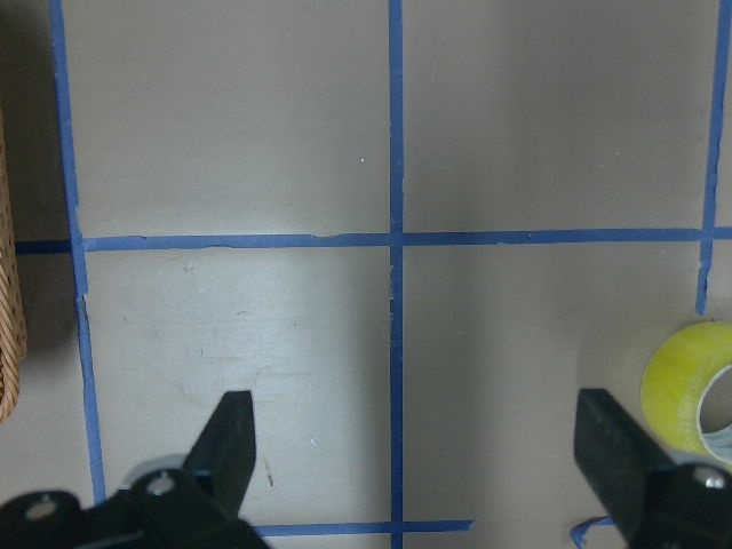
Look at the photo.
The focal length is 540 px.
left or right from the jaws to the roll: right
the roll forward distance from tips along the approach axis: 8.3 in
